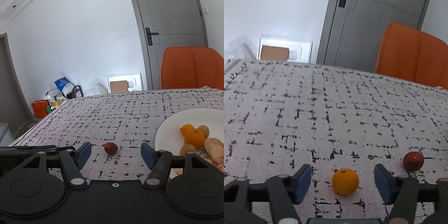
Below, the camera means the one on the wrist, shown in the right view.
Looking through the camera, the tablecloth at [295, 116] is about twenty-four centimetres away.
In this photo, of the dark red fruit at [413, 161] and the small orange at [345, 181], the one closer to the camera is the small orange.
